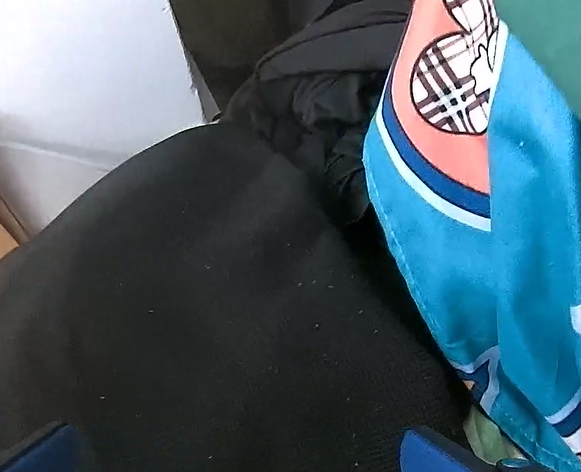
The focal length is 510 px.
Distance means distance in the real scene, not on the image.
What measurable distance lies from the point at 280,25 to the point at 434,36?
1.287 ft

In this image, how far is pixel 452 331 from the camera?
0.284 metres

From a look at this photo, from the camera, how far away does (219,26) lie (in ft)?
2.200

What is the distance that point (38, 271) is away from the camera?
0.957 ft

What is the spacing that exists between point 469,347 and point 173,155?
0.237m

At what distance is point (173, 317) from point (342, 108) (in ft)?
0.610

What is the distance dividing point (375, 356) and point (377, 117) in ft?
0.418

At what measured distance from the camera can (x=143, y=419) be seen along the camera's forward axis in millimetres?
243

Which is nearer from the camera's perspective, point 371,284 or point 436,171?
point 436,171

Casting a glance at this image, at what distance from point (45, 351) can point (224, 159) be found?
0.588 feet

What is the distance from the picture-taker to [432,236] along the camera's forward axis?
10.55 inches

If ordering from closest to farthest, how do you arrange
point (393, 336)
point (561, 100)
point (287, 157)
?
point (561, 100) → point (393, 336) → point (287, 157)

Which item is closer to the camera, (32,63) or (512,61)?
(512,61)

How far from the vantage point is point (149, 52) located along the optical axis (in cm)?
41.2

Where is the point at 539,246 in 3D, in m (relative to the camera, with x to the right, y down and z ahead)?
(0.105, 0.002, 0.206)

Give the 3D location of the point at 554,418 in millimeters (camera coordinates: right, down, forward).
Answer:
(145, 93, 247)

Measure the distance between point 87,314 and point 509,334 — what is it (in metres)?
0.225

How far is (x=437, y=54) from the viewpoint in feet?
0.752

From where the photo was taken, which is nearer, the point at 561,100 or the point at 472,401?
the point at 561,100

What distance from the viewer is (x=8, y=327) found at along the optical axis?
0.265 meters

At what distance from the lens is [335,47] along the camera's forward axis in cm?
36.2

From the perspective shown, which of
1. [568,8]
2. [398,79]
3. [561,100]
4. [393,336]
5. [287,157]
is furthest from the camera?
[287,157]

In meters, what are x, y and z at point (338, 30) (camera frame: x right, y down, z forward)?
(0.036, -0.151, 0.365)
